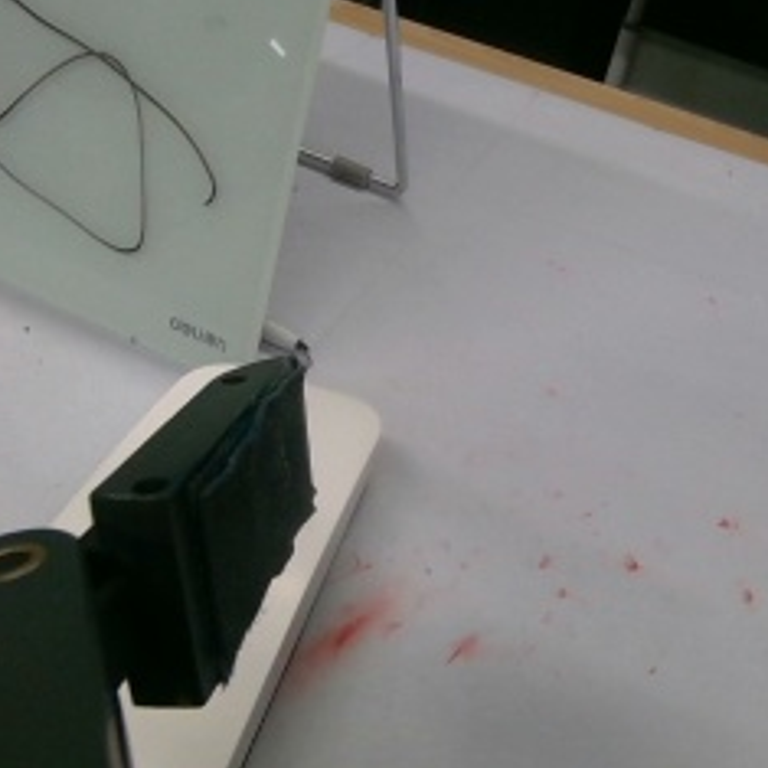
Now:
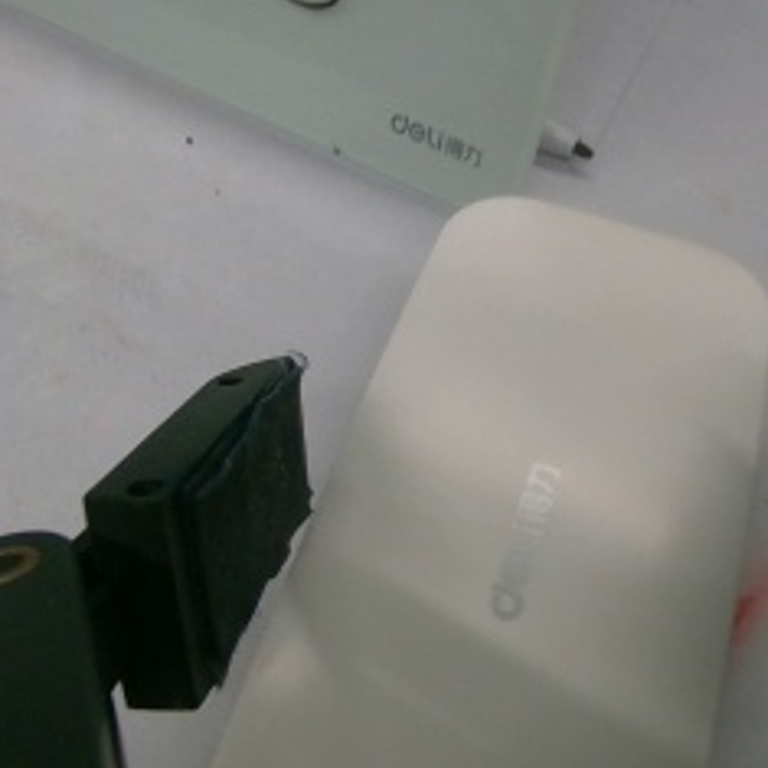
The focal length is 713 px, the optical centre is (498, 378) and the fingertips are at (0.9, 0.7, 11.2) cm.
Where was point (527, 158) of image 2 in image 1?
[254, 345]
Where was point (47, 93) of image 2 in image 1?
out of view
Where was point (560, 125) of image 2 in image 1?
[288, 330]
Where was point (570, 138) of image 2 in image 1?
[293, 338]
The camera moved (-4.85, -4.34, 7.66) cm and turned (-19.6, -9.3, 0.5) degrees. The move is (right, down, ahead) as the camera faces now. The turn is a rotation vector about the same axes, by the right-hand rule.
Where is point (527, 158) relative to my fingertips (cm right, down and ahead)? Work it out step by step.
In image 1: (254, 345)
Lens distortion: small
With the camera's turn undone = (254, 345) rotated by (19.6, 9.3, -0.5) degrees = (364, 95)
Parallax in x = 364 − 527 = -163 px
Pixels from centre = 364 − 498 = -134 px
Depth = (focal length × move right − pixels from centre × move ahead) ÷ parallax = (713 × (-4.85) − (-134) × 7.66) ÷ (-163) = (-3458.05 − (-1026.44)) ÷ (-163) = -2431.61 ÷ (-163) = 14.9 cm
Right of the camera = (x − centre x) × depth ÷ focal length = (527 − 498) × 14.9 ÷ 713 = 0.6 cm
Down from the camera = (y − centre y) × depth ÷ focal length = (158 − 378) × 14.9 ÷ 713 = -4.6 cm
Offset = (right, down, depth) − fingertips = (0.6, -4.6, 14.9) − (0.9, 0.7, 11.2) = (-0.3, -5.3, 3.7) cm
Is that point where the fingertips would close? no
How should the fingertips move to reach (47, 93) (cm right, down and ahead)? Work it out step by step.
In image 1: out of view, so can't triangulate
Estimated depth ≈ 16.9 cm
Right of the camera = (x − centre x) × depth ÷ focal length = (47 − 498) × 16.9 ÷ 713 = -10.7 cm
Down from the camera = (y − centre y) × depth ÷ focal length = (93 − 378) × 16.9 ÷ 713 = -6.8 cm
Offset = (right, down, depth) − fingertips = (-10.7, -6.8, 16.9) − (0.9, 0.7, 11.2) = (-11.6, -7.5, 5.7) cm
Is that point where the fingertips would close? no
